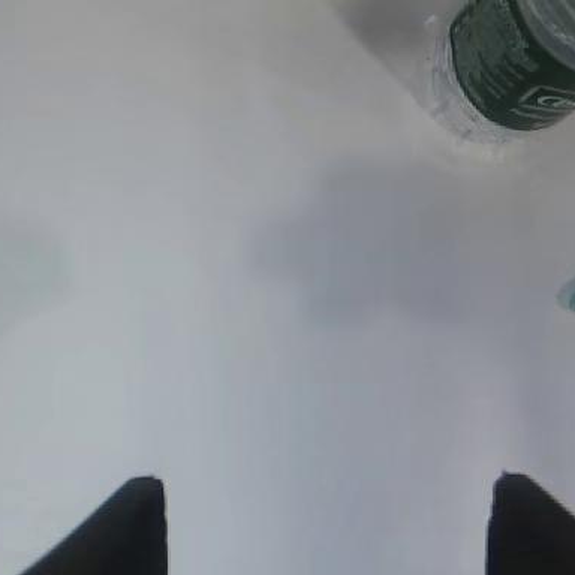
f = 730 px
How far must I translate sideways so my jaws align with the bottle at (526, 60)? Use inches. Just the number. Count right as positive.
Answer:
2.7
Teleop check — nudging the hand 10 inches forward, would it still be short of the bottle at (526, 60)?
Answer:
no
